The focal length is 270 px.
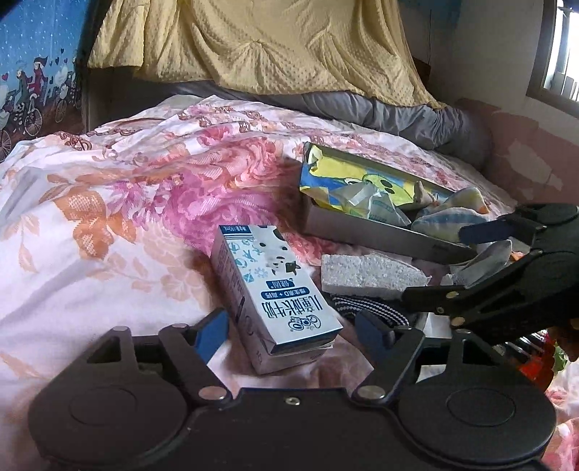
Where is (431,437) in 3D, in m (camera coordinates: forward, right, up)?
(0.041, 0.029, -0.039)

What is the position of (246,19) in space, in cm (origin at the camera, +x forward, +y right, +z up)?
(84.8, -20.4, 100.5)

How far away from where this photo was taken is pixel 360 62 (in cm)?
98.0

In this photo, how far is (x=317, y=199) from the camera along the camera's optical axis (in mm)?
279

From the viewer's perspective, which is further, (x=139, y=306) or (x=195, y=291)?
(x=195, y=291)

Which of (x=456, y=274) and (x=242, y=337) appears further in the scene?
(x=456, y=274)

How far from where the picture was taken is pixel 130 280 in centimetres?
13.0

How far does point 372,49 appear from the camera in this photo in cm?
98.1

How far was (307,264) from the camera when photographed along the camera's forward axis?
0.257m

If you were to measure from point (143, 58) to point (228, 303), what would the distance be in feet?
3.666

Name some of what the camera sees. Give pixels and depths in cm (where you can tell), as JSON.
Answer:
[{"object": "blue-and-white milk carton", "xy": [275, 294], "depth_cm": 17.3}, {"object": "yellow blanket", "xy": [261, 40], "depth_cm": 87.3}, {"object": "window", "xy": [557, 54]}]

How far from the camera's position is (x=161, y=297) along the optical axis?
0.446 ft

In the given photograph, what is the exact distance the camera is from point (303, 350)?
0.515 feet

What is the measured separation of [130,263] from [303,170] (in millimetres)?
253

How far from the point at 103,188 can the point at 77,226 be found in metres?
0.035

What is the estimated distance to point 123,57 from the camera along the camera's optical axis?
2.197 ft

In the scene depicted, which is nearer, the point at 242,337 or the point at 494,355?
the point at 494,355

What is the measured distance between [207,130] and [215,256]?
0.329 meters
